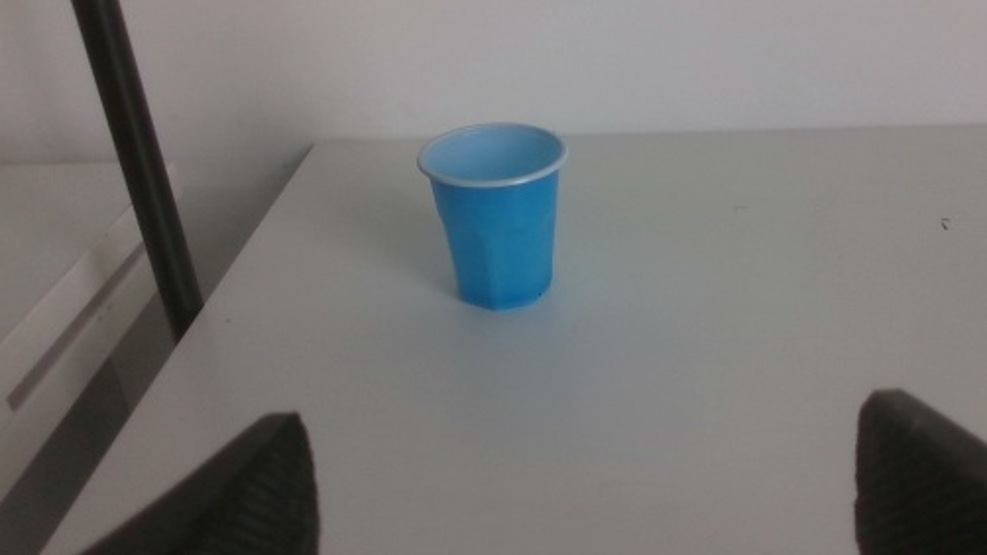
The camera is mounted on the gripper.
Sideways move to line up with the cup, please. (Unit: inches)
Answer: 1.4 inches left
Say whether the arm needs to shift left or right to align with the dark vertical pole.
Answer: left
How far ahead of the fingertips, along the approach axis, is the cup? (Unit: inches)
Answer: roughly 11.2 inches
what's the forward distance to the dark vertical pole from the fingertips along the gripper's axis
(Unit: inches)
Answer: roughly 12.1 inches
